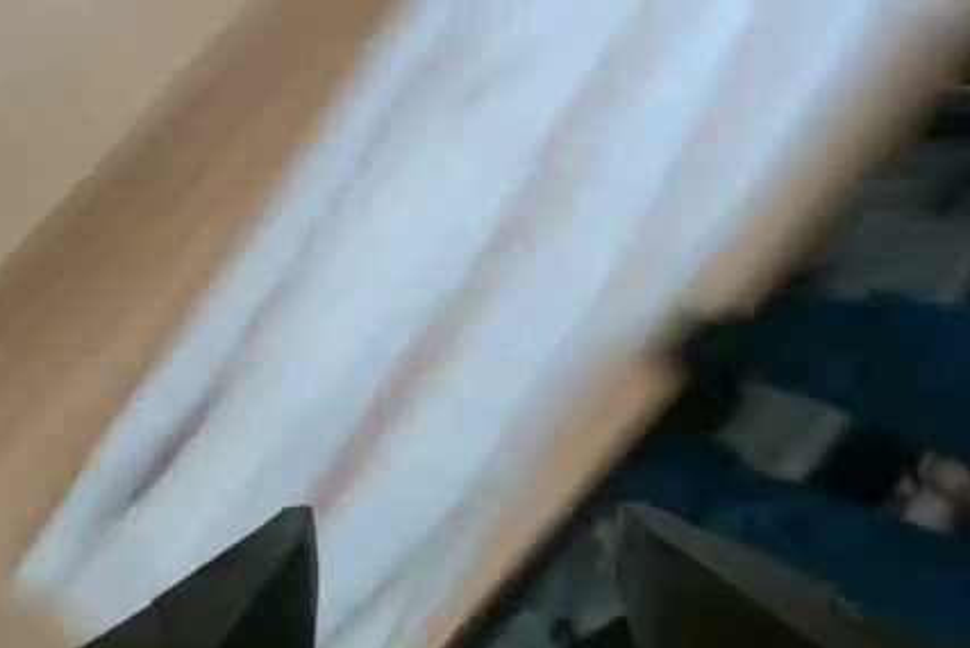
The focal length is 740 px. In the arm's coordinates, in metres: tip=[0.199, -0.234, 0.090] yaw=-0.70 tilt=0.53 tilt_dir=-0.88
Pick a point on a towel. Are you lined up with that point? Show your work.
Towel: pixel (437, 294)
Where the gripper would land: (250, 349)
Offset right in the picture ≈ 0.053 m
Offset up in the picture ≈ 0.007 m
Picture right, in the arm's axes = (cos(yaw), sin(yaw)) = (cos(-0.70), sin(-0.70)) = (0.765, -0.644)
Picture up, in the arm's axes = (-sin(yaw), cos(yaw)) = (0.644, 0.765)
Move = offset right × picture right + offset up × picture up = 0.053 × (0.765, -0.644) + 0.007 × (0.644, 0.765) = (0.045, -0.029) m
Target = tip + move = (0.199, -0.234) + (0.045, -0.029) = (0.244, -0.263) m
Distance to move = √(0.045² + (-0.029)²) = 0.054 m
Lined up (within 0.02 m)? 0.054 ≥ 0.02, so no
